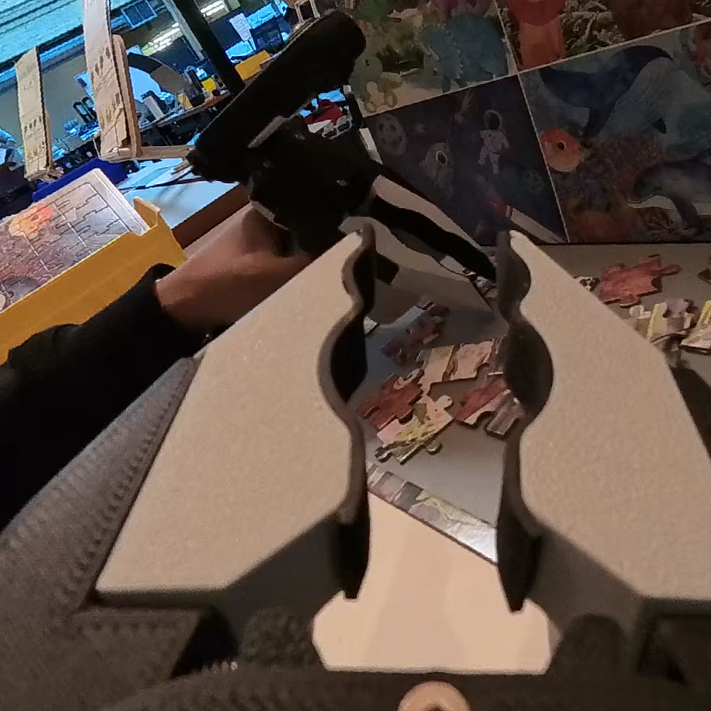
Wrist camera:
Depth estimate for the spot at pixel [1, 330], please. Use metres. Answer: 0.597 m
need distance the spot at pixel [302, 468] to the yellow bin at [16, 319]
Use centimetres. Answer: 59.3 cm
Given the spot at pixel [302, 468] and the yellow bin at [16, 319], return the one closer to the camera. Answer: the spot at pixel [302, 468]
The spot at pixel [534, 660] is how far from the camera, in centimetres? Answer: 20.0 cm
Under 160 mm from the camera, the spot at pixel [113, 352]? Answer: no
